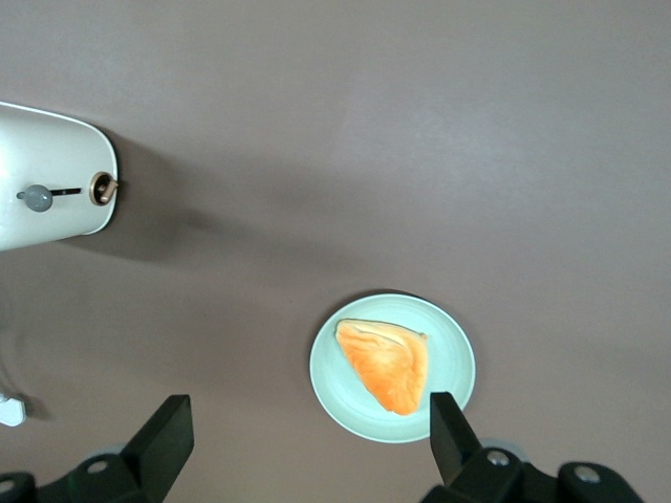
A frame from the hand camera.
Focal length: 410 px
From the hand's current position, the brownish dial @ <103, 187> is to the left.
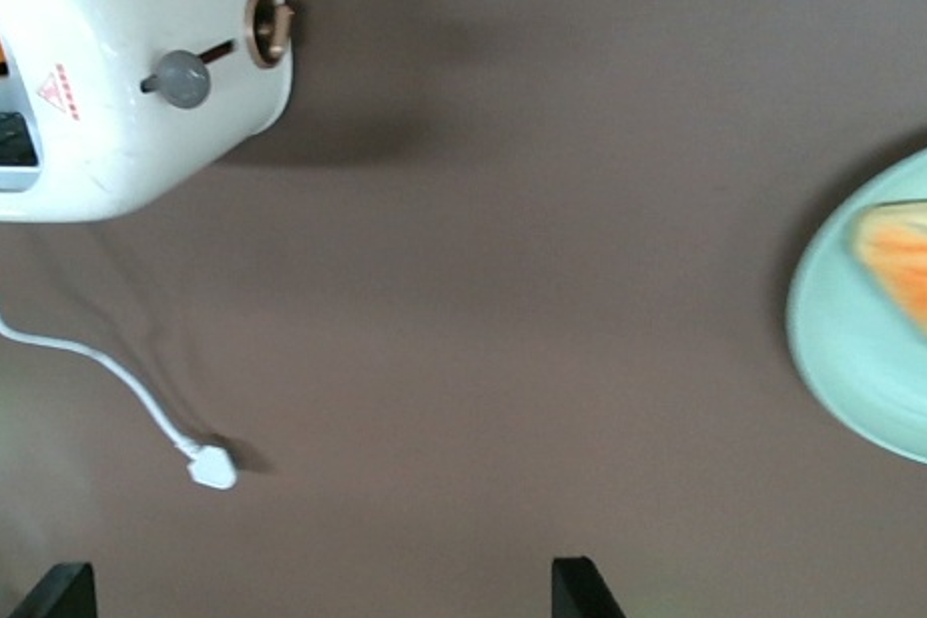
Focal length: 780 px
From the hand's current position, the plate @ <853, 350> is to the right.
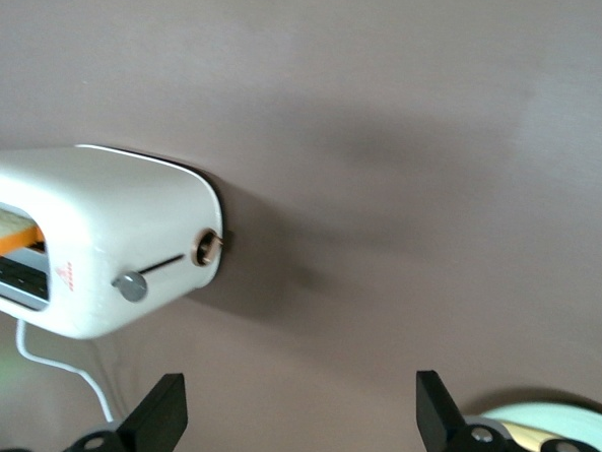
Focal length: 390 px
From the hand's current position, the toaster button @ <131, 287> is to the left.
